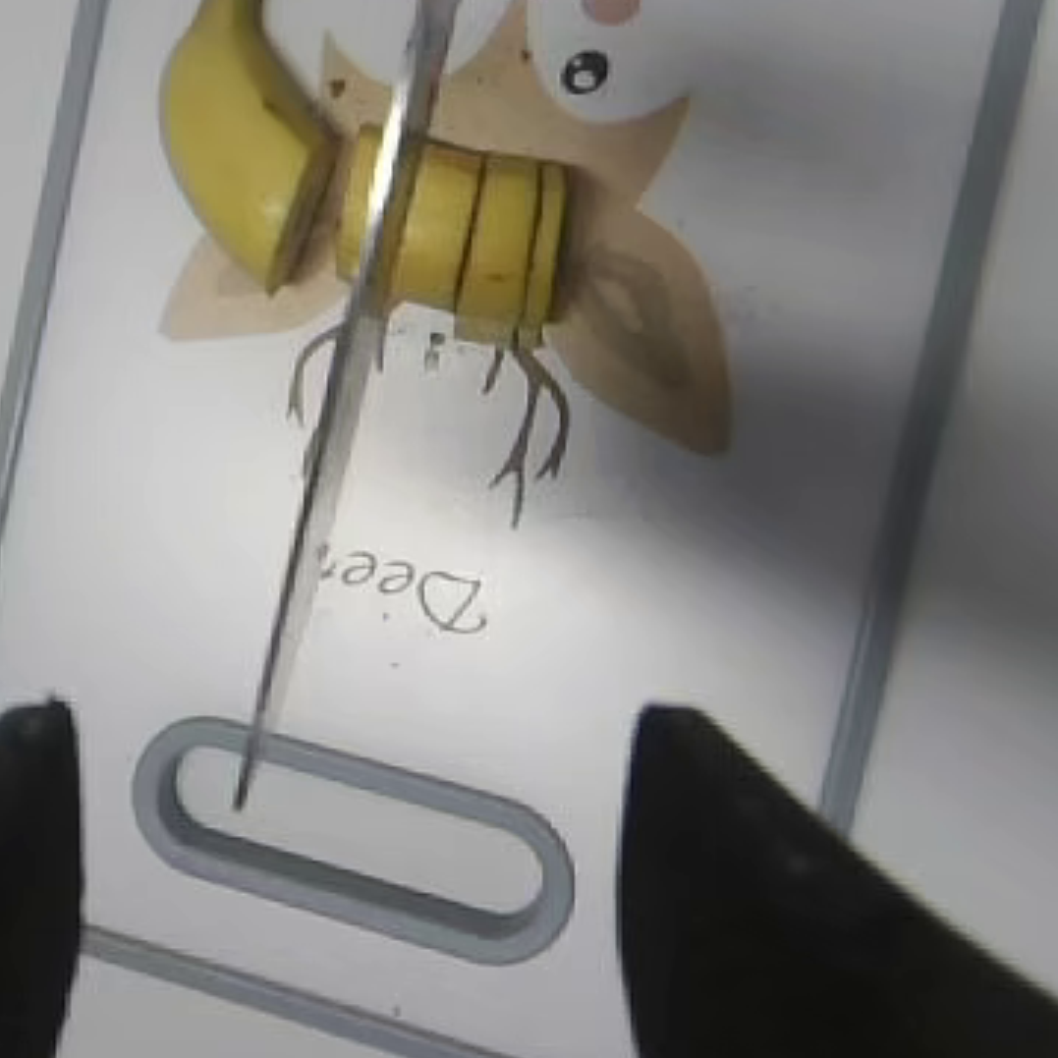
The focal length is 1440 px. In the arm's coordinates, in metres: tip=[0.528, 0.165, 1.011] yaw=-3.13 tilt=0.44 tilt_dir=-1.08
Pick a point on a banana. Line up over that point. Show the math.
Banana: at (249, 142)
Where the gripper would land: (536, 596)
Error right in the image ≈ -0.061 m
Error up in the image ≈ 0.103 m
Image right, in the arm's axes = (cos(yaw), sin(yaw)) = (cos(-3.13), sin(-3.13)) = (-1.000, -0.012)
Image up, in the arm's axes = (-sin(yaw), cos(yaw)) = (0.012, -1.000)
Move = error right × image right + error up × image up = -0.061 × (-1.000, -0.012) + 0.103 × (0.012, -1.000) = (0.062, -0.102) m
New position = tip + move = (0.528, 0.165) + (0.062, -0.102) = (0.590, 0.063) m
Distance to move = √(0.062² + (-0.102)²) = 0.119 m
Lined up before the move (within 0.02 m)? 0.119 ≥ 0.02, so no
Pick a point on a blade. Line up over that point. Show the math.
Blade: at (408, 122)
Where the gripper would land: (536, 596)
Error right in the image ≈ -0.028 m
Error up in the image ≈ 0.109 m
Image right, in the arm's axes = (cos(yaw), sin(yaw)) = (cos(-3.13), sin(-3.13)) = (-1.000, -0.012)
Image up, in the arm's axes = (-sin(yaw), cos(yaw)) = (0.012, -1.000)
Move = error right × image right + error up × image up = -0.028 × (-1.000, -0.012) + 0.109 × (0.012, -1.000) = (0.029, -0.109) m
New position = tip + move = (0.528, 0.165) + (0.029, -0.109) = (0.557, 0.056) m
Distance to move = √(0.029² + (-0.109)²) = 0.113 m
Lined up before the move (within 0.02 m)? 0.113 ≥ 0.02, so no
